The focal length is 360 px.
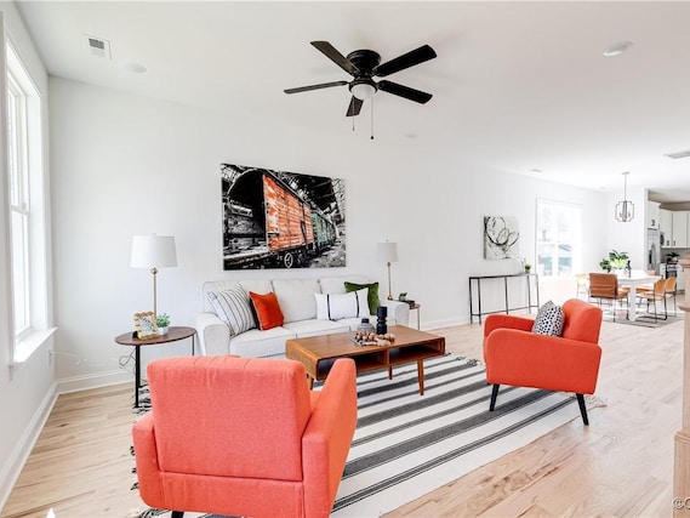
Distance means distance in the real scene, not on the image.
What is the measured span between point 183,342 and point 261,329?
0.91 metres

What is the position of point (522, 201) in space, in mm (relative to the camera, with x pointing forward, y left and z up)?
(6790, -3379, 1083)

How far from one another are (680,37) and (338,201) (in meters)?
3.40

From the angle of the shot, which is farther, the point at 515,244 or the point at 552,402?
the point at 515,244

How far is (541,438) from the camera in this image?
7.62 feet

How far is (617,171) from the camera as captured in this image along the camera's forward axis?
250 inches

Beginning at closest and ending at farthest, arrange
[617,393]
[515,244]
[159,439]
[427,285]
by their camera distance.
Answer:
[159,439], [617,393], [427,285], [515,244]

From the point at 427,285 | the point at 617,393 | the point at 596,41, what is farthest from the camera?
the point at 427,285

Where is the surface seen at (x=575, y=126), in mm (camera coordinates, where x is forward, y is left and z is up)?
(4179, -2722, 1558)

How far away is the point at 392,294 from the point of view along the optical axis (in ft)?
17.1

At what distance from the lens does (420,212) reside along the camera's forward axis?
5467 millimetres

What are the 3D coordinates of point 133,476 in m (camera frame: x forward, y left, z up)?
(2.07, 1.16, -1.20)

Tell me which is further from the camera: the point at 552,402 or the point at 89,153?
the point at 89,153

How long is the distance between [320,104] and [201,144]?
4.31ft

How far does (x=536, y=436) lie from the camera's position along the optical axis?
2.35 meters

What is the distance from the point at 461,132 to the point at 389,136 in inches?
35.5

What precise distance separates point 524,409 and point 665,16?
9.15ft

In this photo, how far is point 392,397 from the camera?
2.99 metres

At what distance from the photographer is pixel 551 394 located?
9.81ft

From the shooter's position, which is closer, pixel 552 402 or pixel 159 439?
pixel 159 439

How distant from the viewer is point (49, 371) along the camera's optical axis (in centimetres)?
309

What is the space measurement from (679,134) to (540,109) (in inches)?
84.3

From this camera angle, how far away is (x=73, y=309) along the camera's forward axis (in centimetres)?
336
